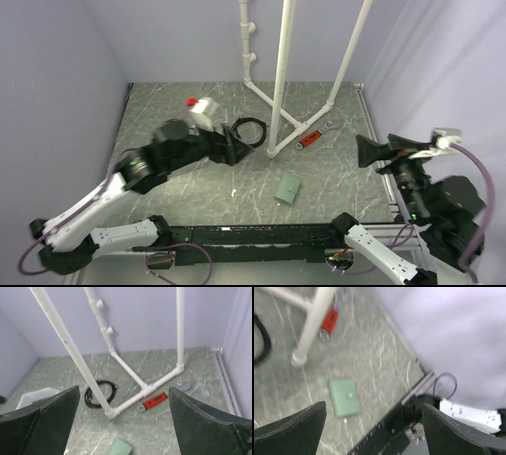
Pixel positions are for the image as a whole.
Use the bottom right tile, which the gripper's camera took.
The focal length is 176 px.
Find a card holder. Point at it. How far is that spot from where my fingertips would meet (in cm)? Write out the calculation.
Where the fingertips would meet: pixel (373, 406), depth ≈ 14.9 cm
Card holder: pixel (345, 397), depth ≈ 52.7 cm
Ahead = object depth - fingertip depth = 52.7 - 14.9 = 37.8 cm
Right of the fingertips ≈ -10.0 cm
Down from the fingertips ≈ 1.8 cm
Straight-line distance = √(ahead² + right² + down²) = √(37.8² + (-10.0)² + 1.8²) = 39.1 cm
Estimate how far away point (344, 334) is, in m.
0.597
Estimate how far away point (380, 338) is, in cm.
69.5
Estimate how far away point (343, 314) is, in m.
0.621
